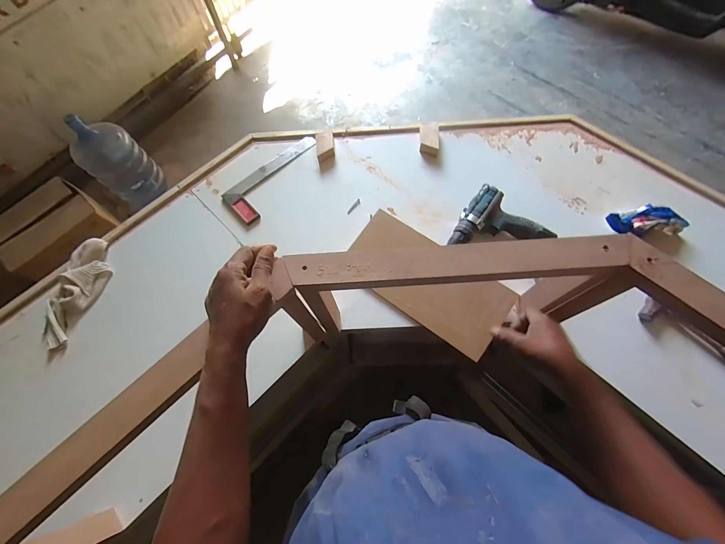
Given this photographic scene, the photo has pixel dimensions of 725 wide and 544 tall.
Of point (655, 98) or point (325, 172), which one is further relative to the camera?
point (655, 98)

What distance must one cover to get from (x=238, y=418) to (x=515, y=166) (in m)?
0.857

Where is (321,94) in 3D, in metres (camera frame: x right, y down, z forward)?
(-0.288, -1.255, 2.221)

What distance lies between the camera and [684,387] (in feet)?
2.023

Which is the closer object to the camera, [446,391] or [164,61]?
[446,391]

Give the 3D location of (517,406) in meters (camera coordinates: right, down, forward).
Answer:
(0.601, 0.521, 1.214)

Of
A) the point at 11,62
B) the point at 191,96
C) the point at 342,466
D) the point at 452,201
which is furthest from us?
the point at 191,96

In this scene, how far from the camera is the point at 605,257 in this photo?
1.372 ft

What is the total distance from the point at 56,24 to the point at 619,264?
253.6 centimetres

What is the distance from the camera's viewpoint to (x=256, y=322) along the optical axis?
34.8 centimetres

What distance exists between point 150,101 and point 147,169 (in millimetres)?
747

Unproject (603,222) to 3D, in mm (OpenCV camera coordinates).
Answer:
(562, -116, 731)

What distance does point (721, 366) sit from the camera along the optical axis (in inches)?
24.63

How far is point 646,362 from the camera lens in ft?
2.177

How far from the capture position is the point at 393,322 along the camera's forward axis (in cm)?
69.7

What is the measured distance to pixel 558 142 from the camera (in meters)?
0.865

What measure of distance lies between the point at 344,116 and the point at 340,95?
8.02 inches

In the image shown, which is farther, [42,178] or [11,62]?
[42,178]

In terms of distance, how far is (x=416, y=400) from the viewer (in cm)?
45.6

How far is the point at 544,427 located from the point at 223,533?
126.4 centimetres

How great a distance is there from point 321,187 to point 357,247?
213 mm

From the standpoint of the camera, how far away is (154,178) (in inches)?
73.22

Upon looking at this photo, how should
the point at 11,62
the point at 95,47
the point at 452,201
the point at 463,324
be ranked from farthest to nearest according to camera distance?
the point at 95,47
the point at 11,62
the point at 452,201
the point at 463,324
